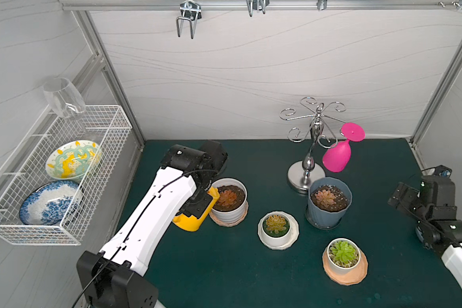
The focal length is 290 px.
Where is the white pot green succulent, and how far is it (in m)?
(343, 255), 0.805 m
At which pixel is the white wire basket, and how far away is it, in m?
(47, 192), 0.634 m
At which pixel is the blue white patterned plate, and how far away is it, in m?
(51, 203), 0.644 m
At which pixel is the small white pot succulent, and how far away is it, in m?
(279, 230), 0.896 m
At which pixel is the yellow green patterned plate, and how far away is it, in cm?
(74, 159), 72.3 cm
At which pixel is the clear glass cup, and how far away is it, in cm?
(58, 91), 64.3 cm
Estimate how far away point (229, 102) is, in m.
1.120
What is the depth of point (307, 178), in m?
1.105
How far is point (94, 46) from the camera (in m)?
0.918
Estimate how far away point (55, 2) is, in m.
0.782
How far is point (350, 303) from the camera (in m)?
0.826
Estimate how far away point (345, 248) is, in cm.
80.7
